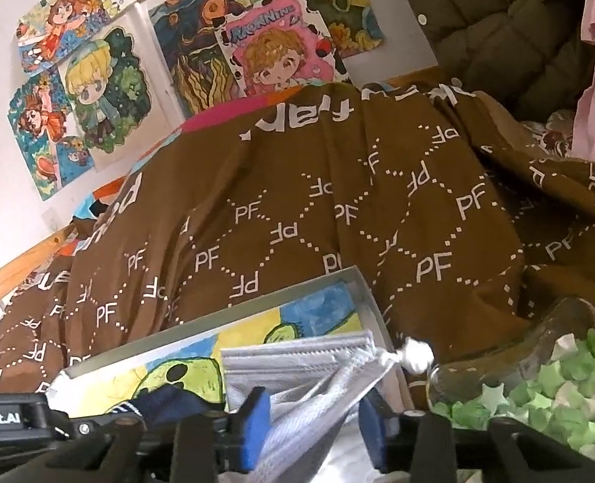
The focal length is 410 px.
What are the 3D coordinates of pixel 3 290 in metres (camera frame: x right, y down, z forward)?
(-0.619, 0.077, 0.679)

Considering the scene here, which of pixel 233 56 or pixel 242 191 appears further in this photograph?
pixel 233 56

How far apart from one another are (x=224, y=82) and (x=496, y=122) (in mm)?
704

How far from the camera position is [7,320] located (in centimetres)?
56.2

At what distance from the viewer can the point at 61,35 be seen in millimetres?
922

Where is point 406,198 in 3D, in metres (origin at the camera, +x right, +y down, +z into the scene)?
(0.108, -0.044, 0.393)

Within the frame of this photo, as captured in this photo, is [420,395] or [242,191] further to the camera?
[242,191]

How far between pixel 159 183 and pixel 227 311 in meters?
0.283

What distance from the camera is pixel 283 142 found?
530 mm

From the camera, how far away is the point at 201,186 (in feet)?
1.718

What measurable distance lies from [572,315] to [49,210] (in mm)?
1341

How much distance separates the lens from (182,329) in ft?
1.252

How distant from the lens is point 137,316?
1.389ft

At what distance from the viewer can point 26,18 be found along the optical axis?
0.908 metres

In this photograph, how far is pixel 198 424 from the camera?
8.0cm

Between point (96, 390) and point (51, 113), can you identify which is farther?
point (51, 113)

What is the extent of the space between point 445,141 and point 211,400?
34.0cm
